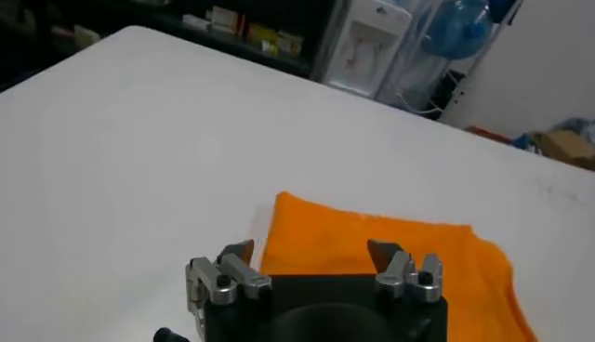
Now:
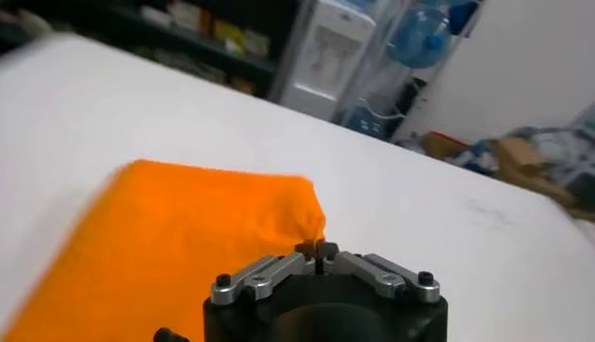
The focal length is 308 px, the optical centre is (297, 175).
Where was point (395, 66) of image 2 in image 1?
[431, 60]
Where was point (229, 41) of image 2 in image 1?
[263, 41]
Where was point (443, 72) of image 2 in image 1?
[482, 63]
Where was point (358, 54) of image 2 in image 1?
[393, 48]
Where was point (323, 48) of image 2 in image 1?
[357, 44]
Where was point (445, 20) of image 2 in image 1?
[486, 8]
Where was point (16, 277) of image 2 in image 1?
[120, 226]
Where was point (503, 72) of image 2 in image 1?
[548, 60]
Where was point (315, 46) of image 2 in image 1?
[350, 42]
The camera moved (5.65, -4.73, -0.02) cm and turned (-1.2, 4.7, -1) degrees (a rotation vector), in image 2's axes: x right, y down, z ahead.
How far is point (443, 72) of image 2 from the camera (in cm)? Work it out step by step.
Same point in image 1: (482, 63)
Lens distortion: small
Corrected for the turn = (482, 63) rotated by (1.2, -4.7, 1) degrees = (452, 64)
Shift in x = 452 - 443 = 9 px, too small to triangulate
Depth ≈ 189.3 cm
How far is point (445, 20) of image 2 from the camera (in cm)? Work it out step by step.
Same point in image 1: (486, 8)
Lens distortion: small
Corrected for the turn = (486, 8) rotated by (1.2, -4.7, 1) degrees = (457, 10)
Shift in x = 457 - 445 = 12 px
Pixels from centre = 457 - 297 = 160 px
Depth = (focal length · move right - pixels from centre · move ahead) / shift = (308 · 5.65 - 160 · (-0.02)) / 12 = (1740.2 - (-3.2)) / 12 = 1743.4 / 12 = 145.3 cm
